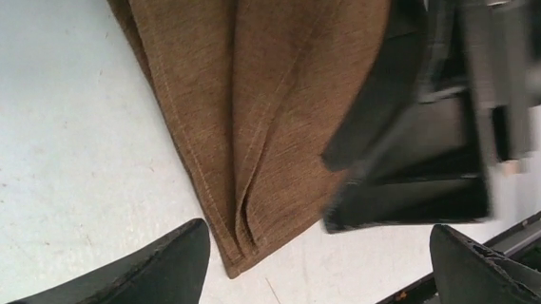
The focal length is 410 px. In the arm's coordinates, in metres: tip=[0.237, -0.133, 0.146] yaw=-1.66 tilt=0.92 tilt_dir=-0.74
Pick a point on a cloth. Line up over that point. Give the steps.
Cloth: pixel (253, 28)
Spot straight below the gripper: (182, 180)
Gap right in the image: about 0.050 m
Gap up in the image: about 0.094 m
Image right, in the arm's axes = (cos(yaw), sin(yaw)) = (cos(-1.66), sin(-1.66)) = (-0.089, -0.996)
Image up, in the arm's axes = (-sin(yaw), cos(yaw)) = (0.996, -0.089)
Move = gap right * image right + gap up * image up = 0.050 * (-0.089, -0.996) + 0.094 * (0.996, -0.089) = (0.089, -0.058) m
Target = tip + move = (0.237, -0.133) + (0.089, -0.058) = (0.326, -0.191) m
Length of the move = sqrt(0.089^2 + (-0.058)^2) = 0.106 m
Lined up before moving (within 0.02 m)? 0.106 >= 0.02, so no
